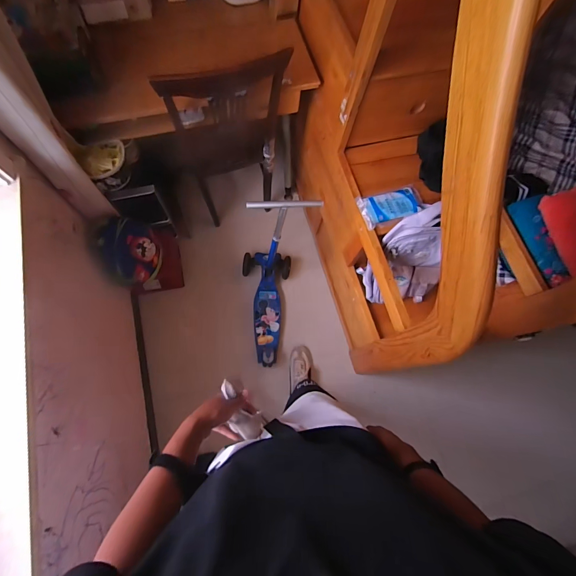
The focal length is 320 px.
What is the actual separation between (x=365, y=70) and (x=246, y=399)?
893mm

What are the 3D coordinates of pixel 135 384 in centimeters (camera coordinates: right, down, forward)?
(-62.3, 38.9, 128.7)

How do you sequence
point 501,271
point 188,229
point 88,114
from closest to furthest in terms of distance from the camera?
point 88,114
point 501,271
point 188,229

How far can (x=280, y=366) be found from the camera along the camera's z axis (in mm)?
1489

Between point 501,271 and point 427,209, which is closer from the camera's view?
point 427,209

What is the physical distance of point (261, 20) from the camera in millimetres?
1200

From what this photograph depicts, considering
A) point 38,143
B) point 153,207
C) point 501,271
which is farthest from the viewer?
point 153,207

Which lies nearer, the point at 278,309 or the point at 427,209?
the point at 427,209

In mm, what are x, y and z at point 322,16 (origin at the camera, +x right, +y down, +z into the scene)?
(107, -876, 1029)

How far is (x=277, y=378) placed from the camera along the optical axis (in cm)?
144.0

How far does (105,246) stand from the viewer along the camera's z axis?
118.2 centimetres

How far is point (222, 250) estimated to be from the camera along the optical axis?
1.692 m

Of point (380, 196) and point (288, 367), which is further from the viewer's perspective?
point (288, 367)

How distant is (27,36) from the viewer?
0.876m

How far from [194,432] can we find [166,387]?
0.999 meters

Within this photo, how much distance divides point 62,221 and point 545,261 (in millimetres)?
1601

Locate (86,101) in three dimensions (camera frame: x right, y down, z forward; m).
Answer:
(-0.663, -0.612, 1.017)

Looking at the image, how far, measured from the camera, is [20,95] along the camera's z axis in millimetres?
727

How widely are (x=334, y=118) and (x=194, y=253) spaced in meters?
0.960

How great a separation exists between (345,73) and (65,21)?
897mm

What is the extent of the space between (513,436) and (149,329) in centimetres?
194.9

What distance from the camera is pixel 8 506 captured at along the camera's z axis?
1.996 ft

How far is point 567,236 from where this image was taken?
1.095 metres
